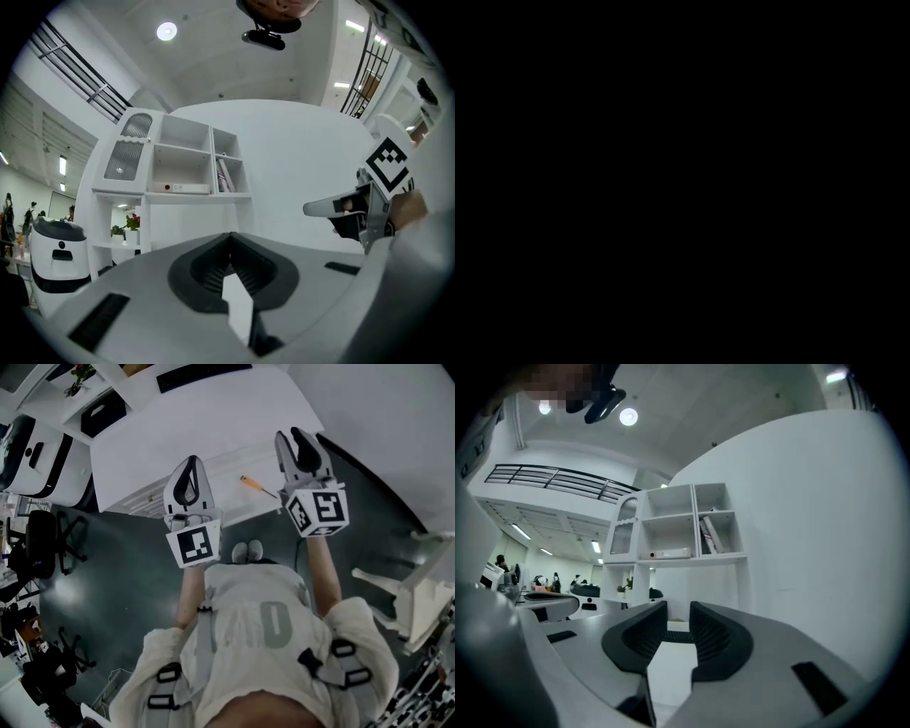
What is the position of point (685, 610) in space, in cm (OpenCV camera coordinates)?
(6.2, 76.1, 119.1)

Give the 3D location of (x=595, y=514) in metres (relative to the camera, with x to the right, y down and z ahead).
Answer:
(-1.654, -0.662, 1.744)

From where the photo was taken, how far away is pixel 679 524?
2.715 ft

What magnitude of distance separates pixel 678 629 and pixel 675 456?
196.82 inches

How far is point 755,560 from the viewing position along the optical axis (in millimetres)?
715

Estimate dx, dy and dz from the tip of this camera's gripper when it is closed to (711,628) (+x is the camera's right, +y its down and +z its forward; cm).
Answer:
(3.2, 1.2, -3.4)

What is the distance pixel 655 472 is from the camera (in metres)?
3.182

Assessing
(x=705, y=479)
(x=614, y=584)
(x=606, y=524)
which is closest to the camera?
(x=614, y=584)

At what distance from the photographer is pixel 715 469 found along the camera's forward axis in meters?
1.272

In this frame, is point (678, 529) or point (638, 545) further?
point (678, 529)

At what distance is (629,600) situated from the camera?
61.6 centimetres

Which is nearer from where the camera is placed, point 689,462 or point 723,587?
point 723,587

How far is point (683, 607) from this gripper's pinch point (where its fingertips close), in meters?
1.309

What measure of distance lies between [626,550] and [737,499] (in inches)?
42.86

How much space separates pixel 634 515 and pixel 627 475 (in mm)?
2896

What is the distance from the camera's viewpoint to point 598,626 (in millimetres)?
52

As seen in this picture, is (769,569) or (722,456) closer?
(769,569)

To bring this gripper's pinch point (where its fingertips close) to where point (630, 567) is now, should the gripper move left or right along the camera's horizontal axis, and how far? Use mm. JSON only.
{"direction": "left", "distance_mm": 338}

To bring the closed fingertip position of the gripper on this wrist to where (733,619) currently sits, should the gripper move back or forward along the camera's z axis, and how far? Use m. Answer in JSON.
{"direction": "back", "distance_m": 0.042}

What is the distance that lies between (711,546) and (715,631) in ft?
1.990

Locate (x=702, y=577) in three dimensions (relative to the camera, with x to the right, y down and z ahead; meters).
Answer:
(0.235, 0.314, 1.106)

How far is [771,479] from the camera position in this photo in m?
0.665

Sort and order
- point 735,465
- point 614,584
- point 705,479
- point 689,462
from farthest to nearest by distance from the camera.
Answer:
point 689,462 → point 705,479 → point 735,465 → point 614,584

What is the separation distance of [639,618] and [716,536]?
0.647 m

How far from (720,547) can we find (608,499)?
2.710 m

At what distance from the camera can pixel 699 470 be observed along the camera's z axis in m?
1.586

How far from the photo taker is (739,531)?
2.060 ft
